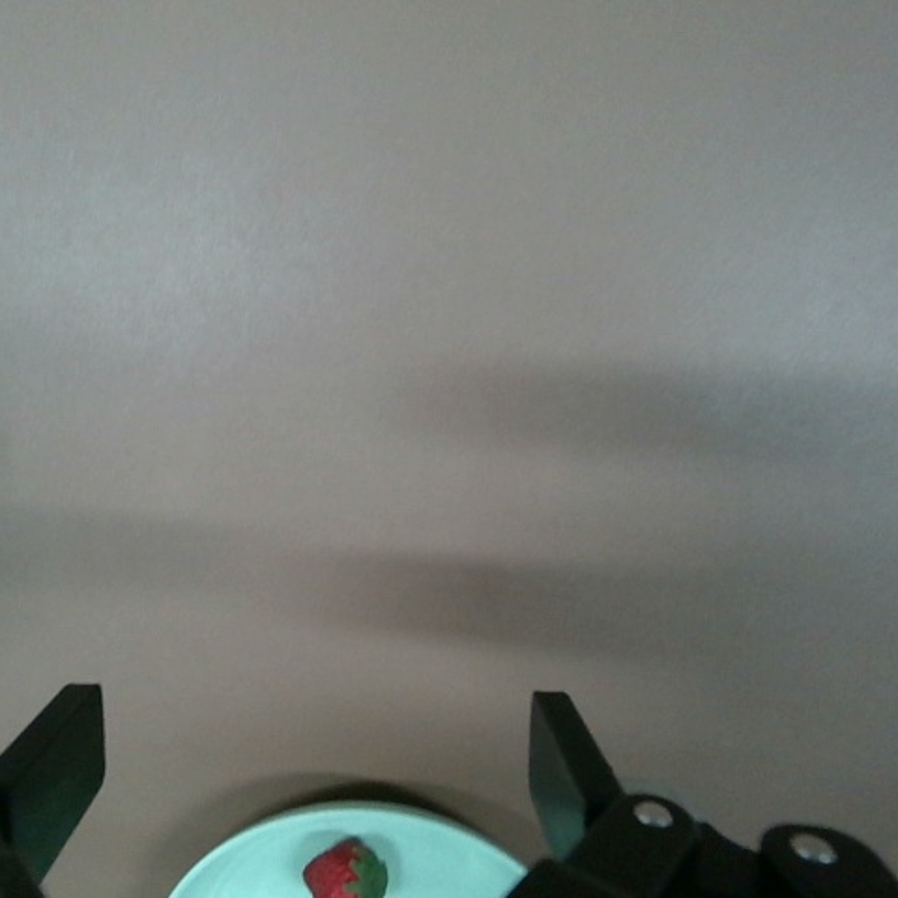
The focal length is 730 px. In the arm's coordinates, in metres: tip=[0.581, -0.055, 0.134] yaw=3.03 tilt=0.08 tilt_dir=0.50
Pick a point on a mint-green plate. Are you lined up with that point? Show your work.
Mint-green plate: pixel (434, 855)
Going straight down, the gripper lands at: (361, 560)
Offset right in the image ≈ 0.030 m
Offset up in the image ≈ -0.133 m
Image right, in the arm's axes = (cos(yaw), sin(yaw)) = (cos(3.03), sin(3.03)) = (-0.994, 0.111)
Image up, in the arm's axes = (-sin(yaw), cos(yaw)) = (-0.111, -0.994)
Move = offset right * image right + offset up * image up = 0.030 * (-0.994, 0.111) + (-0.133) * (-0.111, -0.994) = (-0.015, 0.136) m
Target = tip + move = (0.581, -0.055) + (-0.015, 0.136) = (0.566, 0.081) m
Length of the move = sqrt((-0.015)^2 + 0.136^2) = 0.137 m
Lined up (within 0.02 m)? 0.137 >= 0.02, so no
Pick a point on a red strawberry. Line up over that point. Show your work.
Red strawberry: pixel (347, 870)
Going straight down, the gripper lands at: (361, 560)
Offset right in the image ≈ -0.007 m
Offset up in the image ≈ -0.129 m
Image right, in the arm's axes = (cos(yaw), sin(yaw)) = (cos(3.03), sin(3.03)) = (-0.994, 0.111)
Image up, in the arm's axes = (-sin(yaw), cos(yaw)) = (-0.111, -0.994)
Move = offset right * image right + offset up * image up = -0.007 * (-0.994, 0.111) + (-0.129) * (-0.111, -0.994) = (0.021, 0.127) m
Target = tip + move = (0.581, -0.055) + (0.021, 0.127) = (0.602, 0.072) m
Length of the move = sqrt(0.021^2 + 0.127^2) = 0.129 m
Already lined up (within 0.02 m)? 0.129 >= 0.02, so no
